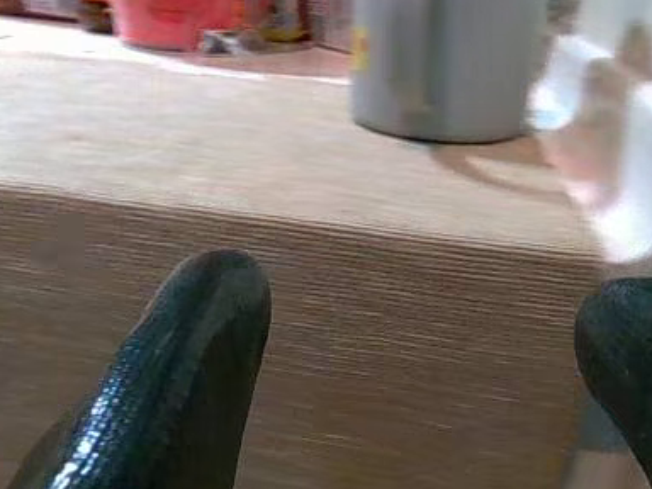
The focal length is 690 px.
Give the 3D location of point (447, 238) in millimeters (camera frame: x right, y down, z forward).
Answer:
(31, -1, 174)

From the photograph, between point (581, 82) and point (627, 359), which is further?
point (581, 82)

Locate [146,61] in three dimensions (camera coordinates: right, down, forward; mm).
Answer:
(-111, -114, 441)

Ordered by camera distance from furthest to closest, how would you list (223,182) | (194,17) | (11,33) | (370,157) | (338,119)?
(11,33) > (194,17) > (338,119) > (370,157) > (223,182)

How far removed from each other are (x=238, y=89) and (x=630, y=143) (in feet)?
0.697

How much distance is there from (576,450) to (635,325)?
0.402 ft

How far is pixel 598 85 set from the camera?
28.4cm

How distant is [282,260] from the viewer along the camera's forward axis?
0.182m

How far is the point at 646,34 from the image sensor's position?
0.253 m

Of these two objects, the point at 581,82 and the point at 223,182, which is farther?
the point at 581,82

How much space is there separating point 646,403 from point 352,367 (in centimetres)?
11.6

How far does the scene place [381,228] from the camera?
178 millimetres

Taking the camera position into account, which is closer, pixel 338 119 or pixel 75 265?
pixel 75 265

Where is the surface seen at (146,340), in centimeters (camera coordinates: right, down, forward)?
(-1.8, 1.0, 7.1)

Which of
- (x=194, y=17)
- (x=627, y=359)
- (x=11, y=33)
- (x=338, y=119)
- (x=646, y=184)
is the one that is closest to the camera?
(x=627, y=359)

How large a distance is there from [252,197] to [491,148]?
118mm

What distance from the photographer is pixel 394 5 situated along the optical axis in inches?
10.15

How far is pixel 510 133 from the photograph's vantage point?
11.07 inches

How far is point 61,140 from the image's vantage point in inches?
9.68

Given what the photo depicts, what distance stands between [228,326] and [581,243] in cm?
12.2

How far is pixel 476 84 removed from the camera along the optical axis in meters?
0.262

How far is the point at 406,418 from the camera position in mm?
193

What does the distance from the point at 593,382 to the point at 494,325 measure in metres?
0.080
